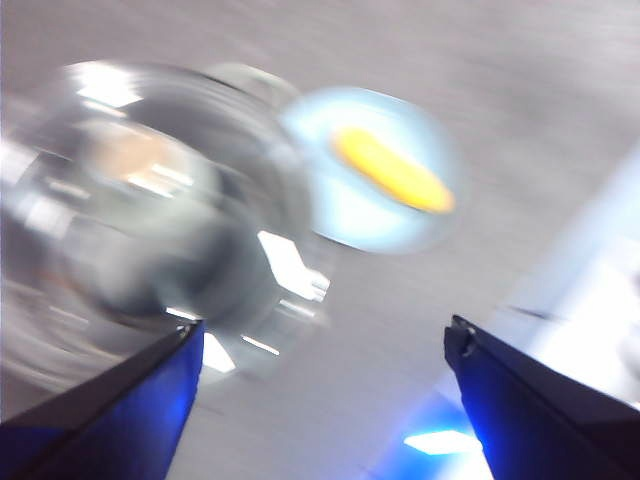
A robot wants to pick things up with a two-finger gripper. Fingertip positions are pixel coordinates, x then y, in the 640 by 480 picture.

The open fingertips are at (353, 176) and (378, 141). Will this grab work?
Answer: Yes

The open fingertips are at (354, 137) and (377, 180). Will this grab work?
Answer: No

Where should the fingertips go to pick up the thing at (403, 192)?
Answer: [[358, 180], [384, 136]]

